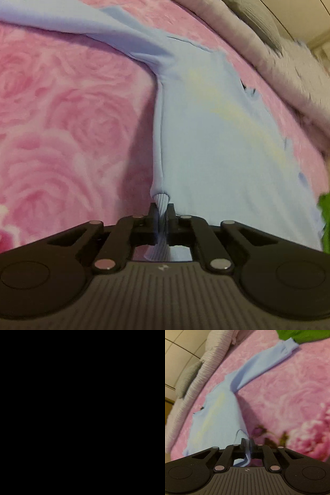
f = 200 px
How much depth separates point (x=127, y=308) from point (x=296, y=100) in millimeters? by 665 mm
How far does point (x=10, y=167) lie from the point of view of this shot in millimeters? Somewhere near 140 mm.
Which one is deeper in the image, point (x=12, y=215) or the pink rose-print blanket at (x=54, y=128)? Farther: the pink rose-print blanket at (x=54, y=128)
